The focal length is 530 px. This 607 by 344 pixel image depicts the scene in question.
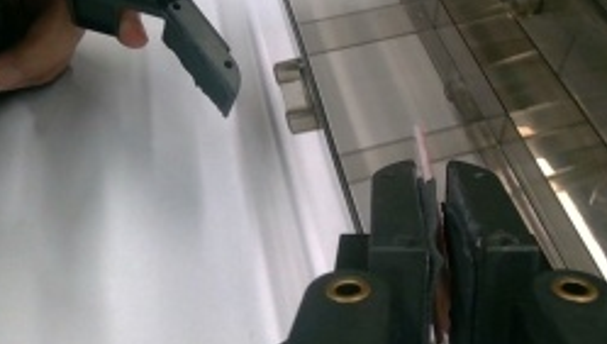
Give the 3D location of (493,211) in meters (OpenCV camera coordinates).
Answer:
(0.031, 0.006, 0.084)

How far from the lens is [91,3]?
8.58 inches

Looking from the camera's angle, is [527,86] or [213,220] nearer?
[527,86]

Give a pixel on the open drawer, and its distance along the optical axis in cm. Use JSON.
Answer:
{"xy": [383, 62], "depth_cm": 27.8}

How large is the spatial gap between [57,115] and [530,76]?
0.210 meters

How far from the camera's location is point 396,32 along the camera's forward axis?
29.1 cm

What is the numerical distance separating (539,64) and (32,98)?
228mm

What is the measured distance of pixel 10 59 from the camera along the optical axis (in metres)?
0.236

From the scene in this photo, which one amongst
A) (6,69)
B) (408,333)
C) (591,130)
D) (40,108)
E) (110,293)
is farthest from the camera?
(40,108)

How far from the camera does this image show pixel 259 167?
0.240 m

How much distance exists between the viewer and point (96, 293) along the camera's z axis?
0.686ft

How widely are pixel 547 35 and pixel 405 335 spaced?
0.434ft

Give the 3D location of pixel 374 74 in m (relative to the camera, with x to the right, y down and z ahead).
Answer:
(0.037, -0.051, 0.273)

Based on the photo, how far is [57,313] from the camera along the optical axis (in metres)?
0.205

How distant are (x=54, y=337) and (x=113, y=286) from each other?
24 mm

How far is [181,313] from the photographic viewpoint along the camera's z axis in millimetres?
202

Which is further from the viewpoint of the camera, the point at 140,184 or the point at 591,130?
the point at 140,184

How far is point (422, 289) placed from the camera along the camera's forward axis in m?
0.077
